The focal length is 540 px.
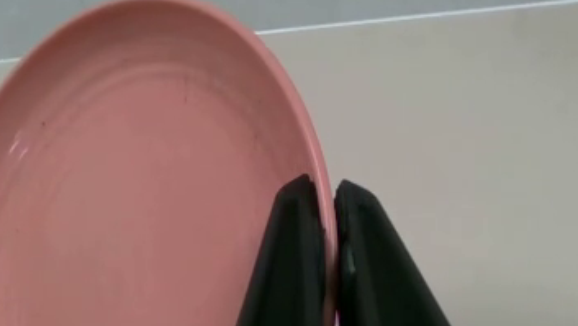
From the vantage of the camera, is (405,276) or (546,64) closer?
(405,276)

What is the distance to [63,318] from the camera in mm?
168

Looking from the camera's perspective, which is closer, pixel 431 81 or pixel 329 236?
pixel 329 236

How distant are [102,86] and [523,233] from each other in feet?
0.988

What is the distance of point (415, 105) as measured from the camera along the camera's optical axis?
50.8cm

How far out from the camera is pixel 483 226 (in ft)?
1.234

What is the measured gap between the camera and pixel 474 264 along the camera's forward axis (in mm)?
352

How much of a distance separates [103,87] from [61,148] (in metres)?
0.027

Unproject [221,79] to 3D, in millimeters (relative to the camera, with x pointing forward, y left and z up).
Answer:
(150, 19, 23)

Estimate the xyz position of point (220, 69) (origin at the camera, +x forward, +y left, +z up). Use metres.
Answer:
(0.150, 0.019, 0.025)

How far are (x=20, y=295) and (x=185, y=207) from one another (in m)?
0.074

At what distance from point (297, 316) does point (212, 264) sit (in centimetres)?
6.4

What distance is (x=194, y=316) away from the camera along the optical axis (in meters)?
0.143

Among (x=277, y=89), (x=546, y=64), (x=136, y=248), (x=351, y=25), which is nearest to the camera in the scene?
(x=277, y=89)

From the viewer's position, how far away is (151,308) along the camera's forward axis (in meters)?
0.152

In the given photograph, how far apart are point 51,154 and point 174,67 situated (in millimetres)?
58

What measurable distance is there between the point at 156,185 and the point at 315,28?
550mm

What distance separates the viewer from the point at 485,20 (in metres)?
0.603

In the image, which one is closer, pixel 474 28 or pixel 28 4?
pixel 474 28

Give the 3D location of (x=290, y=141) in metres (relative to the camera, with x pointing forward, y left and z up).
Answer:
(0.130, 0.000, 0.005)

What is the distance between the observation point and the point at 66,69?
17.5 cm

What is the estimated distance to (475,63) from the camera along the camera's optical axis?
21.33 inches

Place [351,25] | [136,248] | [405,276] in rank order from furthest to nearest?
[351,25], [136,248], [405,276]
